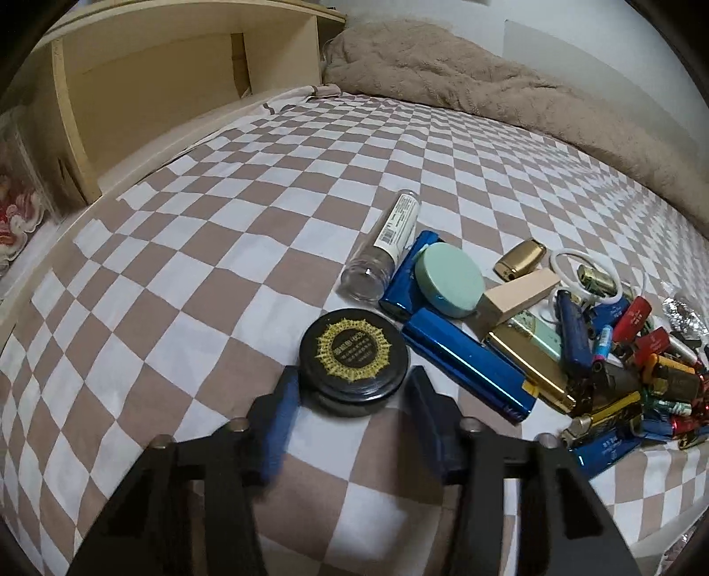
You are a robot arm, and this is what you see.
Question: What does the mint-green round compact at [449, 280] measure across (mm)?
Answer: 47 millimetres

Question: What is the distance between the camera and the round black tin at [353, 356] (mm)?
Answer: 110 millimetres

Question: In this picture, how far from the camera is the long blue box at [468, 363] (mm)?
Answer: 123 millimetres

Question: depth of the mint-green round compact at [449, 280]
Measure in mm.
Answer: 149 millimetres

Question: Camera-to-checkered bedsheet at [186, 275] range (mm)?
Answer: 153 millimetres

